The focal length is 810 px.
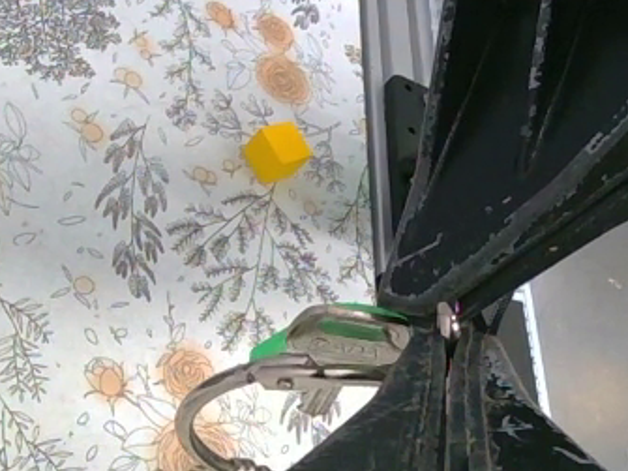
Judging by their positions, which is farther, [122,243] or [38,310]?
[122,243]

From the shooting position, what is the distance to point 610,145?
0.452ft

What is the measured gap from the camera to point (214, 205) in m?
0.470

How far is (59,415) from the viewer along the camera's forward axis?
1.227 feet

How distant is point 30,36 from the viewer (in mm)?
463

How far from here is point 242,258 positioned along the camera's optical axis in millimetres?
462

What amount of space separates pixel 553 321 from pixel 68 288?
33.3 centimetres

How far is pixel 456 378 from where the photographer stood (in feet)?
0.367

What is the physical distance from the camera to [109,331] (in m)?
0.404

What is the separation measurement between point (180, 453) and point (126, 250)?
0.348 ft

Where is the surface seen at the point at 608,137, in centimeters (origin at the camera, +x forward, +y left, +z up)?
(13.8, -5.3, 1.8)

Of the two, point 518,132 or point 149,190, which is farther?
point 149,190

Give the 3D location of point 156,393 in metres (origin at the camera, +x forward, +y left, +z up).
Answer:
(0.400, 0.072, -0.074)

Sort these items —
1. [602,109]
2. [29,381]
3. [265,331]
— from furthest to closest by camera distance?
[265,331] → [29,381] → [602,109]

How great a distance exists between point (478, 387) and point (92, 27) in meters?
0.429

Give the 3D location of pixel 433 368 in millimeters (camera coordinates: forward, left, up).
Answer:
(117, -18, -19)

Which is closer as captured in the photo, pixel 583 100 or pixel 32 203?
pixel 583 100

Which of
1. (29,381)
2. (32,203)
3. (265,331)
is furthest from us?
(265,331)

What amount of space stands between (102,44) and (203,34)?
0.068 metres

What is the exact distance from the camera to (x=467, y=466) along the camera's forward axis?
0.082m

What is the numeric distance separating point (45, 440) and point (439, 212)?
26.4 cm

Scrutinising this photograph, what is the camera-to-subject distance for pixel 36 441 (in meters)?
0.364

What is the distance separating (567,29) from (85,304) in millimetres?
302
